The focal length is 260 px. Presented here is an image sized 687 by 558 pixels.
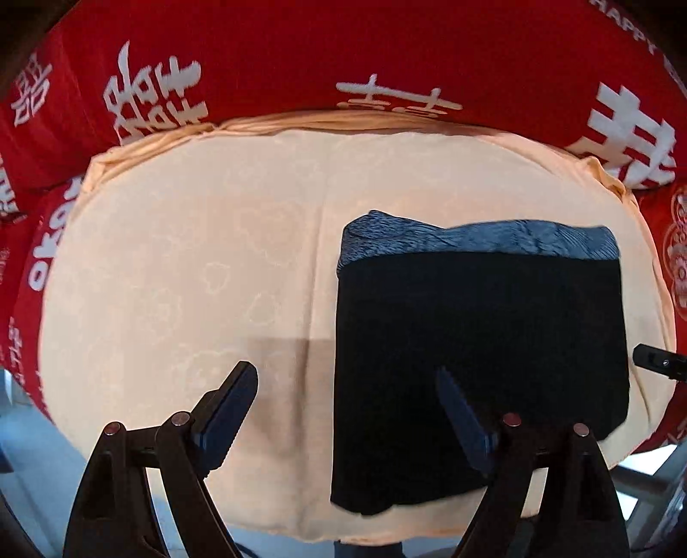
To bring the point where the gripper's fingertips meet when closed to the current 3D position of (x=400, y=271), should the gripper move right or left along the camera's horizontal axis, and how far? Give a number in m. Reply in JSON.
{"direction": "right", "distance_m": 0.035}

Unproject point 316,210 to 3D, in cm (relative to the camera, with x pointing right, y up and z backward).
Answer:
(-3.0, 8.6, -27.0)

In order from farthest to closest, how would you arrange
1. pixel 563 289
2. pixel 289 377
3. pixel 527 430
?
1. pixel 289 377
2. pixel 563 289
3. pixel 527 430

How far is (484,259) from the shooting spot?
15.8cm

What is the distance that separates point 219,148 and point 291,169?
0.390 ft

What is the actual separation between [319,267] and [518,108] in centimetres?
32.7

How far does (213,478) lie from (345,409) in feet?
0.577

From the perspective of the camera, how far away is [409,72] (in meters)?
0.212

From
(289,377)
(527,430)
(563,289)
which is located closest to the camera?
(527,430)

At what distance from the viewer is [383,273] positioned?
163 mm

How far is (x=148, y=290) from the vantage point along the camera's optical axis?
23.2cm

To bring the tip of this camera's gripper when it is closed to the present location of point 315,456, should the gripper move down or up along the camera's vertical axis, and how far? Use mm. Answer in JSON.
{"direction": "down", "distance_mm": 112}

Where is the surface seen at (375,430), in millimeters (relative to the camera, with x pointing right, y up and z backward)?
(19, -82, -143)

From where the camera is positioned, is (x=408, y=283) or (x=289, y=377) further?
(x=289, y=377)

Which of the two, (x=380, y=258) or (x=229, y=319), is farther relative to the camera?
(x=229, y=319)

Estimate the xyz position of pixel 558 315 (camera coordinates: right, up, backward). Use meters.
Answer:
(0.154, -0.016, -0.145)

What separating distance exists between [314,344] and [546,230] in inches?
8.73

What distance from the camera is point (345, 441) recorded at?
14.9cm

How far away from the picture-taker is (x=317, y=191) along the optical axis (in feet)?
0.910

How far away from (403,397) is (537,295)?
116mm

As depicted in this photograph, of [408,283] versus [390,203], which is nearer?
[408,283]

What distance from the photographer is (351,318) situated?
0.163 metres

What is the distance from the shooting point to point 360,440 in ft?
0.473

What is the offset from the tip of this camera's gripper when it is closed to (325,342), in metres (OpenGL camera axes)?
(-0.017, -0.009, -0.103)

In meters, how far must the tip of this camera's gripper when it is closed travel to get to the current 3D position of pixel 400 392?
0.043

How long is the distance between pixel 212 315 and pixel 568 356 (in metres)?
0.303

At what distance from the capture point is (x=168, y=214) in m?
0.261
